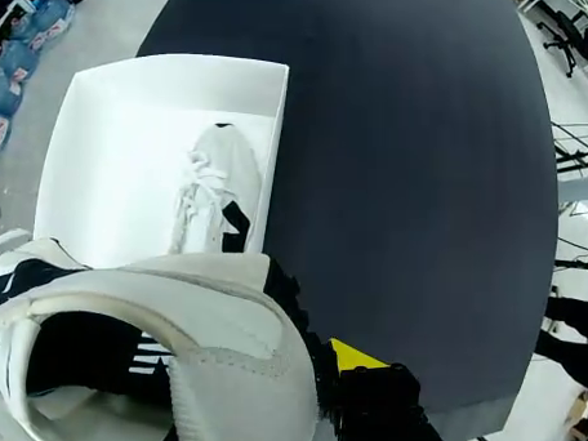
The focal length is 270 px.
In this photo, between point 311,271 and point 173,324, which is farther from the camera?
point 311,271

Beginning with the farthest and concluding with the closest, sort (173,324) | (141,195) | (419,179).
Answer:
1. (419,179)
2. (141,195)
3. (173,324)

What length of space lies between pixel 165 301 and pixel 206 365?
0.074ft

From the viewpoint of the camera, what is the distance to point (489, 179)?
1.384 ft

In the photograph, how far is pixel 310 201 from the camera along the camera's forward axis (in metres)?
0.398

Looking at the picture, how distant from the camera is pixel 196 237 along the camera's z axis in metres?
0.308

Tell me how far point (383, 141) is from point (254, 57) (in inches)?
10.30

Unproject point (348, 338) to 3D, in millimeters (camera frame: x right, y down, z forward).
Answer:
(85, 183, 390)

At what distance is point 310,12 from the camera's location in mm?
421

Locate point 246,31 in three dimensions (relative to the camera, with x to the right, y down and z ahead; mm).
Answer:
(-89, -350, 410)

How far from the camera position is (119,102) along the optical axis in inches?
14.14

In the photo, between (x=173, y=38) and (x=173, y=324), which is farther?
(x=173, y=38)

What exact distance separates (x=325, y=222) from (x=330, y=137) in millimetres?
132

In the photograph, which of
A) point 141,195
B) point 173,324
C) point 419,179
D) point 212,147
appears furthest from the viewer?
point 419,179

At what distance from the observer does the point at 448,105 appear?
42.4cm

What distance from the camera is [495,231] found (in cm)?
41.8

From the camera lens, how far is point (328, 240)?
39.6cm

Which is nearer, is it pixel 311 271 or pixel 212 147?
pixel 212 147

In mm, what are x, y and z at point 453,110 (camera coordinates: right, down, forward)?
(299, -216, 424)

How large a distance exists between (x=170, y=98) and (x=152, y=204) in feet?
0.542

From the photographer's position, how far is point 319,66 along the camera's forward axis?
16.24 inches

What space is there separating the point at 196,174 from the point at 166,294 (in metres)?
0.261
